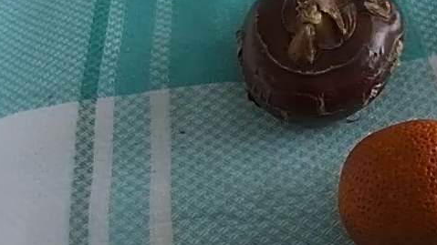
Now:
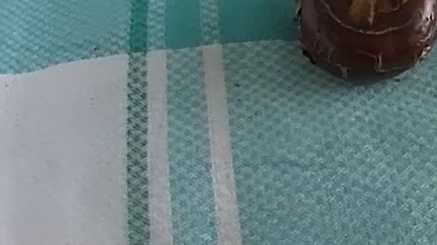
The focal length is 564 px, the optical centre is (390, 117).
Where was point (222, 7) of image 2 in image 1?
[173, 50]
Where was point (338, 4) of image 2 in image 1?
[276, 42]
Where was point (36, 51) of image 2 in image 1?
out of view
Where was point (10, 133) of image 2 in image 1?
out of view
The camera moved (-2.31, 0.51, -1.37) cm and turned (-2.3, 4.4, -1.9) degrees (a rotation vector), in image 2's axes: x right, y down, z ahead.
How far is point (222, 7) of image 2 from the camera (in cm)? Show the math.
Same point in image 1: (173, 50)
Lens distortion: too large to triangulate
Estimated depth ≈ 16.3 cm
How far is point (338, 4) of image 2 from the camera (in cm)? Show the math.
Same point in image 1: (276, 42)
Lens distortion: small
With the camera's turn undone = (276, 42) rotated by (2.3, -4.4, 1.9) degrees = (232, 13)
Parallax in x = 232 - 338 = -106 px
Pixels from centre = 232 - 390 = -158 px
Depth = (focal length · move right - pixels from centre · move ahead) / parallax = (564 · (-2.31) - (-158) · (-1.37)) / (-106) = (-1302.84 - 216.46) / (-106) = -1519.3 / (-106) = 14.3 cm
